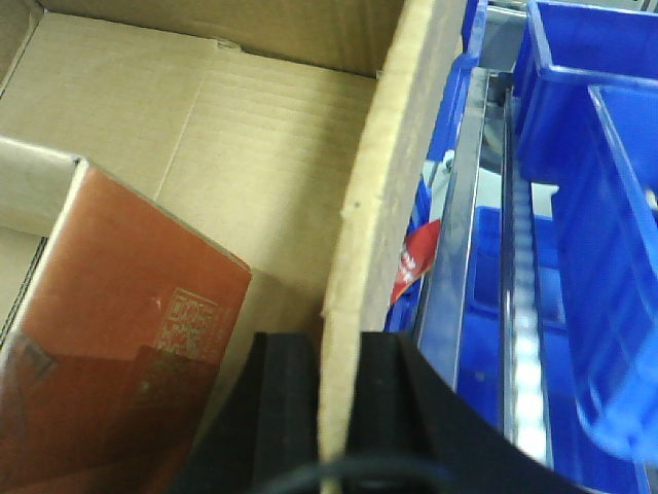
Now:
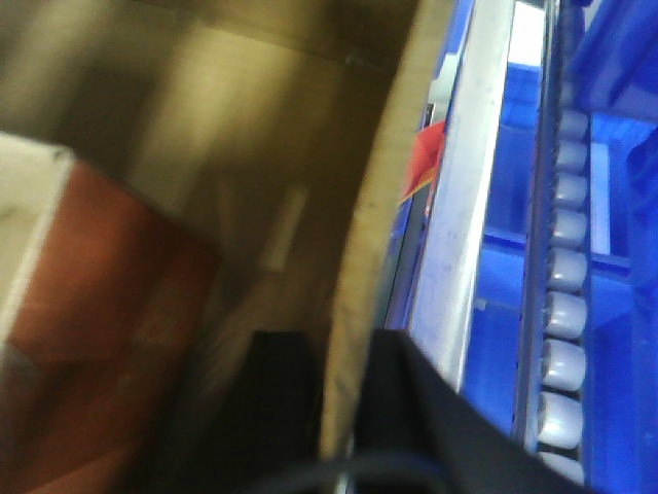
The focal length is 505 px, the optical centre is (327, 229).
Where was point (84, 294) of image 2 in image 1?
[236, 358]
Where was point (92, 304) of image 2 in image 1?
[236, 365]
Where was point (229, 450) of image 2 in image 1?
on the gripper
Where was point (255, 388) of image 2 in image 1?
on the gripper
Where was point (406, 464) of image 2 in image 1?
on the gripper
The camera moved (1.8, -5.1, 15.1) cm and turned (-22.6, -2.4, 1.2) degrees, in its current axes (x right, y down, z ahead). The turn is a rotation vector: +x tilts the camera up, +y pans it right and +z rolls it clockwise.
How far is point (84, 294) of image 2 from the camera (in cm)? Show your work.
Same point in image 1: (236, 358)
Lens distortion: small
Corrected for the turn = (236, 358) rotated by (22.6, 2.4, -1.2) degrees = (260, 157)
Shift in x = 260 - 84 = 176 px
Pixels from centre = 260 - 327 = -67 px
Depth = (focal length * move right - pixels from centre * move ahead) / shift = (505 * 1.8 - (-67) * 15.1) / 176 = (909 - (-1011.7)) / 176 = 1920.7 / 176 = 10.9 cm
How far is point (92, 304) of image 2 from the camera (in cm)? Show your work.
Same point in image 1: (236, 365)
Lens distortion: small
Corrected for the turn = (236, 365) rotated by (22.6, 2.4, -1.2) degrees = (261, 164)
Shift in x = 261 - 92 = 169 px
Pixels from centre = 261 - 327 = -66 px
Depth = (focal length * move right - pixels from centre * move ahead) / shift = (505 * 1.8 - (-66) * 15.1) / 169 = (909 - (-996.6)) / 169 = 1905.6 / 169 = 11.3 cm
